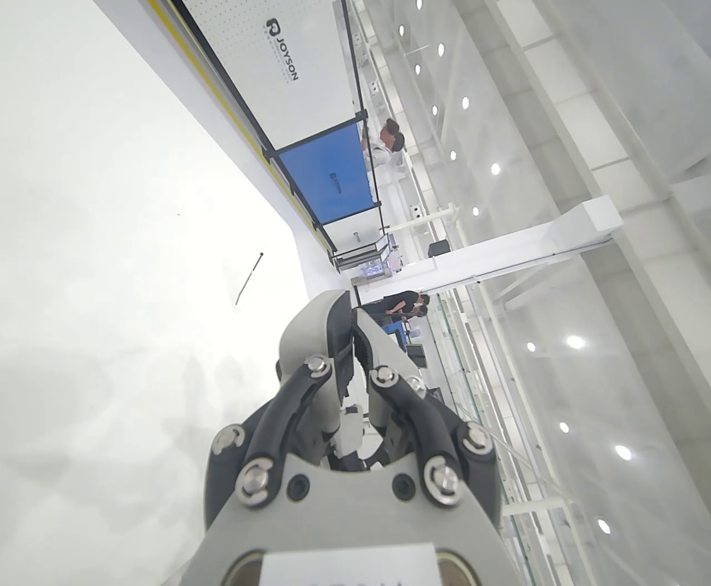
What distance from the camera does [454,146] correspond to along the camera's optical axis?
451.5cm

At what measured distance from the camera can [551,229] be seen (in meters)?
2.636

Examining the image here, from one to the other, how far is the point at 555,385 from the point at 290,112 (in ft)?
15.314

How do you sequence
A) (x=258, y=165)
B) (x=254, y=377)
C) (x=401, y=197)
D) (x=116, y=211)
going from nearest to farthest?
(x=116, y=211) → (x=254, y=377) → (x=258, y=165) → (x=401, y=197)

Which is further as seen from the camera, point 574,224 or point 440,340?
point 440,340

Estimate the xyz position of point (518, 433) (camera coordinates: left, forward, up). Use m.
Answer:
(-2.991, 4.413, -2.218)

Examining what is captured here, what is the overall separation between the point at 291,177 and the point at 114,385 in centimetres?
269.0

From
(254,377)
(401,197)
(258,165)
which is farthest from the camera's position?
(401,197)

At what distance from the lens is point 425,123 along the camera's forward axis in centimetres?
498.5

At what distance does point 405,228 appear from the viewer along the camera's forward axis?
4889 millimetres

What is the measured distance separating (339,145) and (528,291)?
3439mm

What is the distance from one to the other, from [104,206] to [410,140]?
243.87 inches

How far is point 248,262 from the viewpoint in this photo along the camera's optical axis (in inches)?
17.87

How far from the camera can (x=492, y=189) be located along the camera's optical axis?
3.880m

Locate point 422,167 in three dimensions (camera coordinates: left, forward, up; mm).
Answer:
(-1481, 5093, 2869)

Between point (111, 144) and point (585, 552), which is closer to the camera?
point (111, 144)

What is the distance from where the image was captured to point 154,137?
0.300 m

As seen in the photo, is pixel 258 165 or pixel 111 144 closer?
pixel 111 144

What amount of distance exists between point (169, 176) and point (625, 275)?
370.3 cm

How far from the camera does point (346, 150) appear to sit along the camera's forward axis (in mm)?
2311

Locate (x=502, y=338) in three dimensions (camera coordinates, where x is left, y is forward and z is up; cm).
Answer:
(-262.5, 430.7, -51.9)

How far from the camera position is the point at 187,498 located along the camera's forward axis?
0.745 ft

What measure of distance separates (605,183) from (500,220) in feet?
5.414
